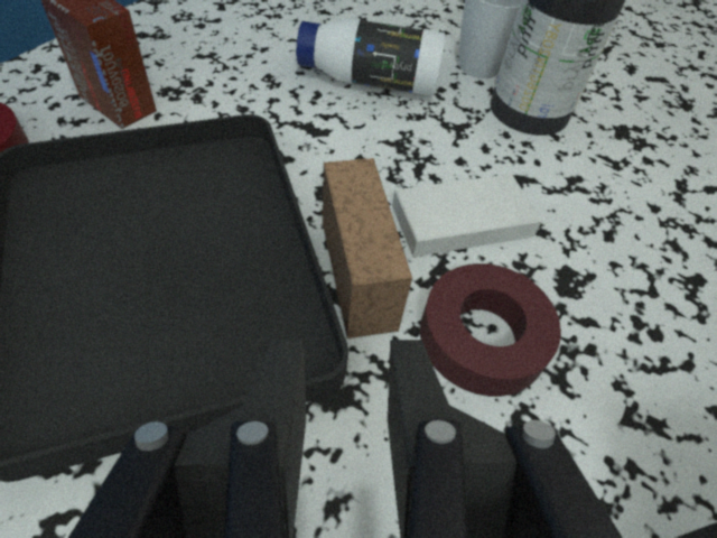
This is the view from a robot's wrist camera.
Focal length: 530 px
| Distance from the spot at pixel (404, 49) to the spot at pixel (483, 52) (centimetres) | 6.8 centimeters |
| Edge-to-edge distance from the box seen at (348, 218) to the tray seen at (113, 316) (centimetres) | 0.4 centimeters |
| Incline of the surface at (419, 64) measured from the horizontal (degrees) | 64 degrees |
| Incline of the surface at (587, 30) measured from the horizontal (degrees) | 90 degrees |
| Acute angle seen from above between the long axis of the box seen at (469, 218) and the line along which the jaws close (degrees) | 14 degrees |
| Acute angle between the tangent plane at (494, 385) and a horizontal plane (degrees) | 90 degrees |
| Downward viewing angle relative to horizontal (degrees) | 52 degrees |
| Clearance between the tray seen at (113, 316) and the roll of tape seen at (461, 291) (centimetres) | 3.9 centimeters |
